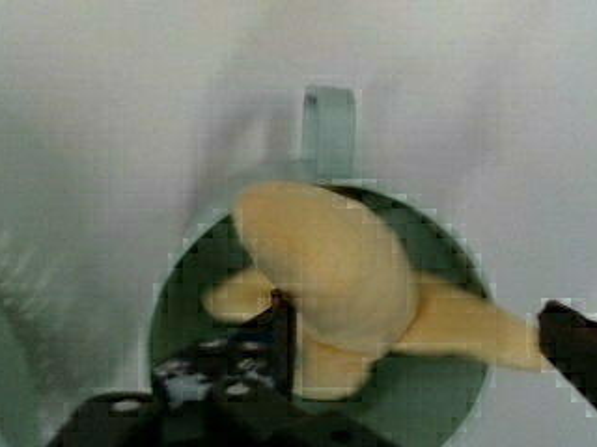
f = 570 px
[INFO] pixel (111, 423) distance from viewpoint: 9cm
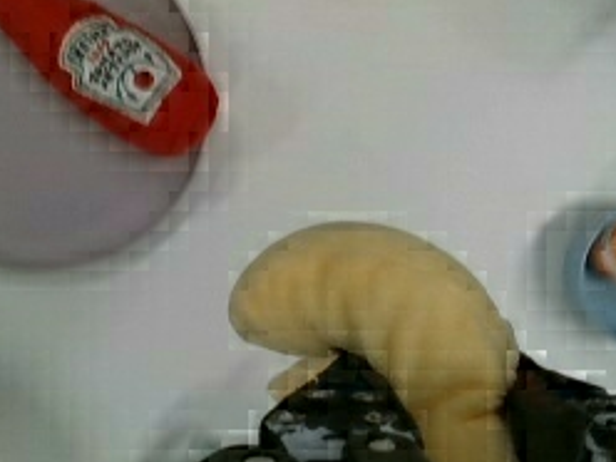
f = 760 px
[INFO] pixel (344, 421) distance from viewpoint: 13cm
